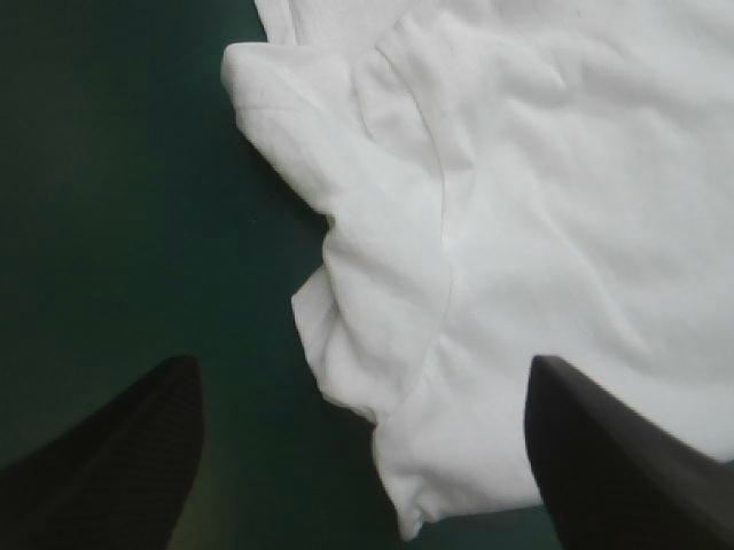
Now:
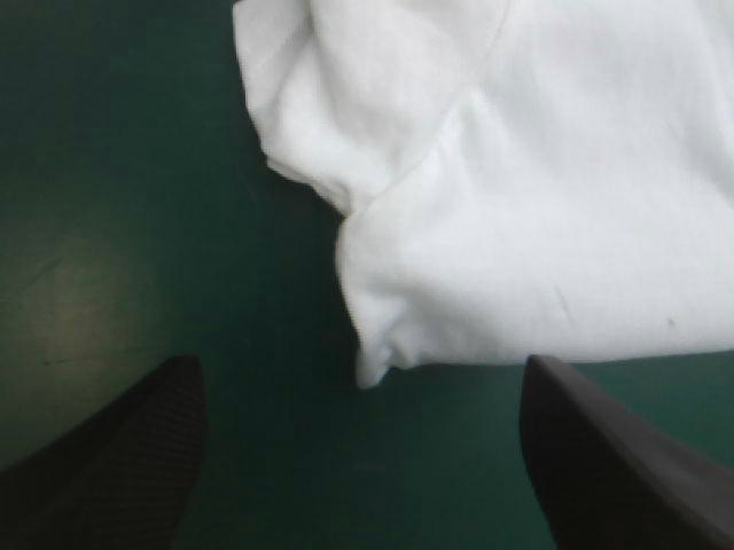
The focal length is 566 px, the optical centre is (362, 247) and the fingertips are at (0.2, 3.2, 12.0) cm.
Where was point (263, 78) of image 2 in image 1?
[313, 341]
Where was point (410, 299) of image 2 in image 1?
[423, 476]
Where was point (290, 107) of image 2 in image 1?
[332, 360]
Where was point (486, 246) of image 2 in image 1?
[468, 433]
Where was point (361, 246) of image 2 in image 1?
[387, 446]
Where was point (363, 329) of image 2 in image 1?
[396, 500]
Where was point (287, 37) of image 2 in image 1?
[325, 312]
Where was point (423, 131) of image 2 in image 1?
[413, 366]
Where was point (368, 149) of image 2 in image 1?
[382, 381]
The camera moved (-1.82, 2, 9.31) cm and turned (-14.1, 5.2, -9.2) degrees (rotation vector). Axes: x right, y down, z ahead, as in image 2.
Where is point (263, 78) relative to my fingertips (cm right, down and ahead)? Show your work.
Match in image 1: (313, 341)
Lens distortion: small
Without the rotation = (313, 341) rotated by (14.1, -5.2, 9.2) degrees = (258, 188)
Disparity in y = 188 − 78 = 110 px
Pixels from centre = 188 − 247 = -59 px
Depth = (focal length × move down − pixels from centre × move ahead) / disparity = (566 × 2 − (-59) × 9.31) / 110 = (1132 − (-549.29)) / 110 = 1681.29 / 110 = 15.3 cm
Right of the camera = (x − centre x) × depth / focal length = (263 − 362) × 15.3 / 566 = -2.7 cm
Down from the camera = (y − centre y) × depth / focal length = (78 − 247) × 15.3 / 566 = -4.6 cm
From the fingertips = (right, down, depth) − fingertips = (-2.7, -4.6, 15.3) − (0.2, 3.2, 12.0) = (-2.9, -7.8, 3.3) cm
If I closed now, would that point be between the fingertips? no
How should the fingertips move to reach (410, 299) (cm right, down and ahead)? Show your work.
Match in image 1: (423, 476)
Lens distortion: small
Without the rotation = (423, 476) rotated by (14.1, -5.2, 9.2) degrees = (345, 328)
Disparity in x = 345 − 410 = -65 px
Pixels from centre = 345 − 362 = -17 px
Depth = (focal length × move right − pixels from centre × move ahead) / disparity = (566 × (-1.82) − (-17) × 9.31) / (-65) = (-1030.12 − (-158.27)) / (-65) = -871.85 / (-65) = 13.4 cm
Right of the camera = (x − centre x) × depth / focal length = (410 − 362) × 13.4 / 566 = 1.1 cm
Down from the camera = (y − centre y) × depth / focal length = (299 − 247) × 13.4 / 566 = 1.2 cm
From the fingertips = (right, down, depth) − fingertips = (1.1, 1.2, 13.4) − (0.2, 3.2, 12.0) = (0.9, -2.0, 1.4) cm
If I closed now, would that point be between the fingertips? no
